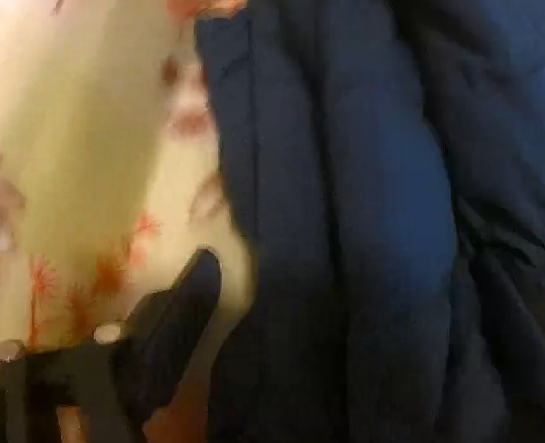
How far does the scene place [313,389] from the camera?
9.7 cm

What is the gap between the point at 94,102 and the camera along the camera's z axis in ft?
0.286

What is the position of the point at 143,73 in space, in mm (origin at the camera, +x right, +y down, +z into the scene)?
(-37, -39, 100)

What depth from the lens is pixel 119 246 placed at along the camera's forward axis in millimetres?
91

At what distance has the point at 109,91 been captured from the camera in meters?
0.091

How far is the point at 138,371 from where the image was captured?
7.5 centimetres

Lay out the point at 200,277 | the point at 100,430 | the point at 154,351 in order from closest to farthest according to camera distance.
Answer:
the point at 100,430 → the point at 154,351 → the point at 200,277

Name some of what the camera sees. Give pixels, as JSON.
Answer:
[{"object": "floral bed sheet", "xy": [2, 40]}, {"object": "navy blue quilted puffer jacket", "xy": [413, 128]}]

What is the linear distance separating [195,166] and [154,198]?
1.7 centimetres

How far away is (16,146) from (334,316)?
87 millimetres

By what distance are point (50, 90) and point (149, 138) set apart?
1.21 inches

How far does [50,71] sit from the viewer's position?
0.077 m

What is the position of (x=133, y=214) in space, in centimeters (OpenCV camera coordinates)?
(-3.5, -0.1, 9.4)

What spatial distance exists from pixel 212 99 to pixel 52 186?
59mm

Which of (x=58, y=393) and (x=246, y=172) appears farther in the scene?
(x=246, y=172)

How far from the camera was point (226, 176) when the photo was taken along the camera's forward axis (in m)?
0.115

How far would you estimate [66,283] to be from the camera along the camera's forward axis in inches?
3.09
